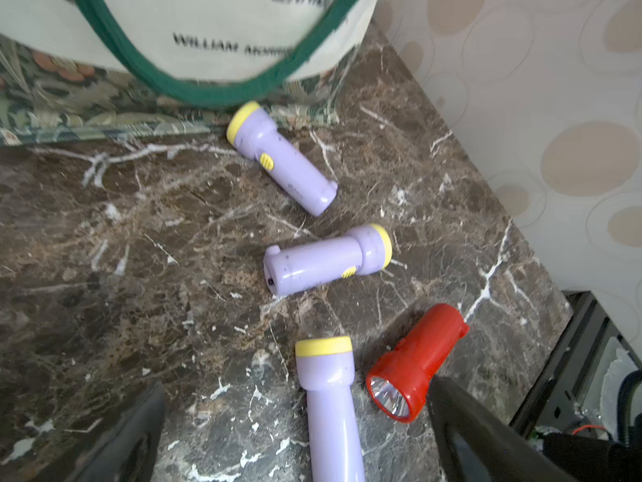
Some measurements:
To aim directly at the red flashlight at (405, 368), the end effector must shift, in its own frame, down.
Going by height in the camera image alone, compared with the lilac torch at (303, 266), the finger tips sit lower.
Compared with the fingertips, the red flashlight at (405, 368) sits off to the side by 0.090 meters to the right.
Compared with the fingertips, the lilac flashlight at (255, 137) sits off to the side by 0.039 meters to the left.
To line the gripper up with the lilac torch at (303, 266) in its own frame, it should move 0.007 meters to the right and 0.031 meters down.
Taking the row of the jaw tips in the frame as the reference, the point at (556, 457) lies below it.
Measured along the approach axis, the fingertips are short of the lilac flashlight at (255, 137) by 0.211 meters.
